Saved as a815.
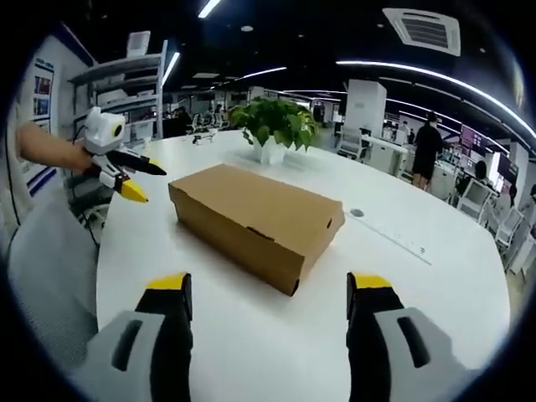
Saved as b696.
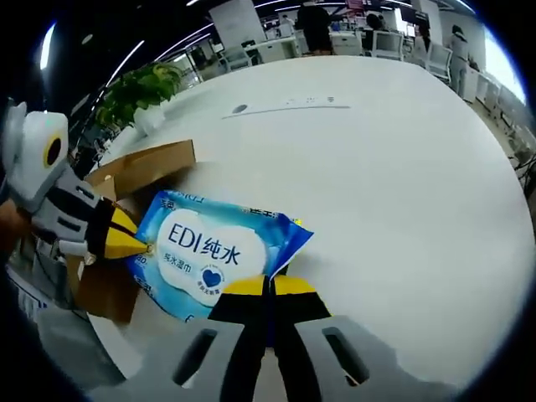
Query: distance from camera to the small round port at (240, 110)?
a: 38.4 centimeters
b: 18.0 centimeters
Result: a
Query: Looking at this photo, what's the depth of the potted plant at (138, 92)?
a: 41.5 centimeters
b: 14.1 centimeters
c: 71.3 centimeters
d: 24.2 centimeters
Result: a
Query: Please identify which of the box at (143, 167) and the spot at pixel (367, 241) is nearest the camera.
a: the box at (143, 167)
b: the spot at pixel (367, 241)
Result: b
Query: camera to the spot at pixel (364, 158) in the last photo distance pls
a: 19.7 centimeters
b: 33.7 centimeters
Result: a
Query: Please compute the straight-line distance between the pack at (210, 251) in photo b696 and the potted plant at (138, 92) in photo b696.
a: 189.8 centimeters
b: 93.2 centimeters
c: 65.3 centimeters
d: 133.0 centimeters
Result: c
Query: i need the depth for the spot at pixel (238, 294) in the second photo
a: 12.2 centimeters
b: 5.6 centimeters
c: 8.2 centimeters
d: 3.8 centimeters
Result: c
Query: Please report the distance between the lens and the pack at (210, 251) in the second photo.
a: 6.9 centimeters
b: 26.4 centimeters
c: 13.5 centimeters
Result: c
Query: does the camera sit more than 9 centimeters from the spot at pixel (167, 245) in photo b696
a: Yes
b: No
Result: a
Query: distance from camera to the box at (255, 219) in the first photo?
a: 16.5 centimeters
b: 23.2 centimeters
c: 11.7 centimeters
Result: b
